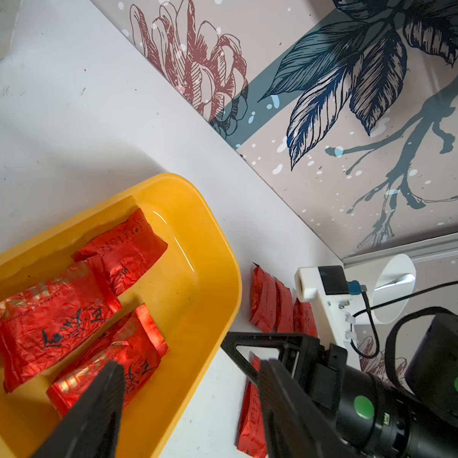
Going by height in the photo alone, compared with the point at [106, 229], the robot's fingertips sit lower.
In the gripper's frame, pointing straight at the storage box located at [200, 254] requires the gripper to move down.
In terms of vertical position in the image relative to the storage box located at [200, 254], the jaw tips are further down.
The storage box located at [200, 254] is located 23 centimetres from the end effector's fingertips.
